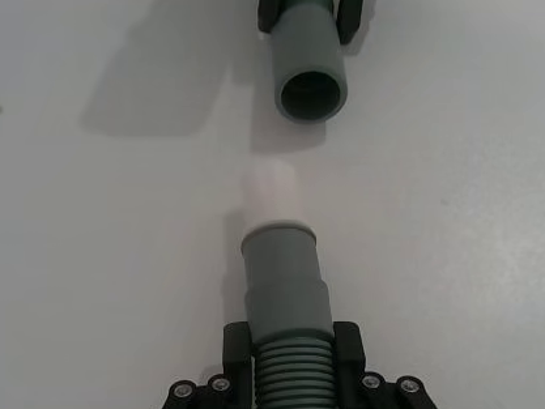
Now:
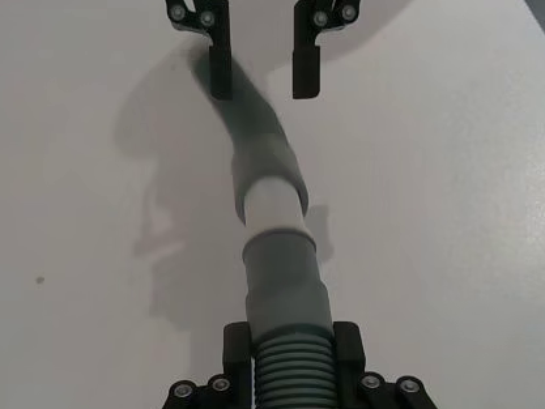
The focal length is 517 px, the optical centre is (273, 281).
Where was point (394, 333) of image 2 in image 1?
[495, 304]
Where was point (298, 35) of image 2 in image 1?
moved
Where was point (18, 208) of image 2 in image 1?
[12, 7]
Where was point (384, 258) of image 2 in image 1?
[494, 207]
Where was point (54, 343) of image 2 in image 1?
[12, 181]
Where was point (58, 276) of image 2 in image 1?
[43, 100]
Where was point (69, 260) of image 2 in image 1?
[65, 87]
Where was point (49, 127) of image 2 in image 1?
out of view
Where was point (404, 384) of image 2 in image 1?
on the gripper
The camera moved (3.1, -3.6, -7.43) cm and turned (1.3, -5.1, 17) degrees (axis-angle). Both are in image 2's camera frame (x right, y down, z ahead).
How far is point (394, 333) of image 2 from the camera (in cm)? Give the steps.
Same point in image 1: (495, 304)
Lens distortion: small
Without the rotation = (495, 304) rotated by (-1.3, 5.1, -17) degrees = (550, 241)
Parallax in x = 550 - 394 = 156 px
Pixels from centre = 550 - 273 = 277 px
Depth = (focal length * move right - pixels from centre * move ahead) / parallax = (517 * 3.1 - 277 * (-7.43)) / 156 = (1602.7 - (-2058.11)) / 156 = 3660.81 / 156 = 23.5 cm
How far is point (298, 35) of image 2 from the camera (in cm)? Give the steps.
Same point in image 1: it moved, so can't triangulate
Estimated depth: about 16.6 cm
